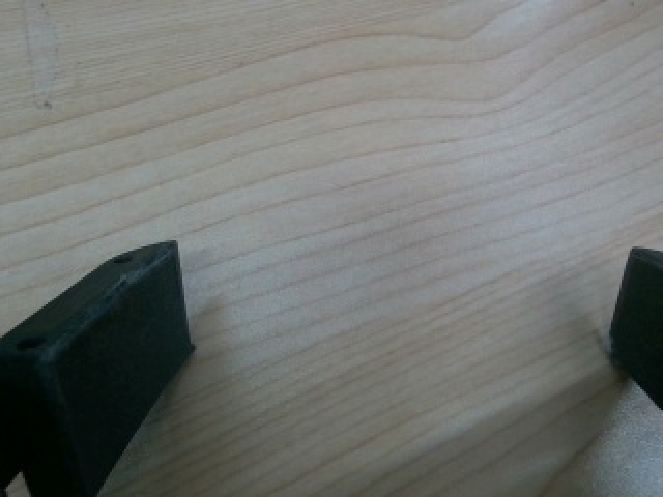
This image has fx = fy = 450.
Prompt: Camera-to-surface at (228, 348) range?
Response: 10.1 centimetres.

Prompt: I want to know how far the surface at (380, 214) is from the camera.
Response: 11.3 centimetres.

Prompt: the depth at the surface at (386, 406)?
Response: 9.4 centimetres.

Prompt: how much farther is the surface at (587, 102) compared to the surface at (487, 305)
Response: 2.3 centimetres.

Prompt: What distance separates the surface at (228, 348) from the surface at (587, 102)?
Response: 11.9 centimetres.

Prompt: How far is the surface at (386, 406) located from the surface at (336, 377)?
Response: 1.2 centimetres.

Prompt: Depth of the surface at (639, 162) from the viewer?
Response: 11.6 centimetres.

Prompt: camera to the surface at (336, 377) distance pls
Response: 9.7 centimetres.

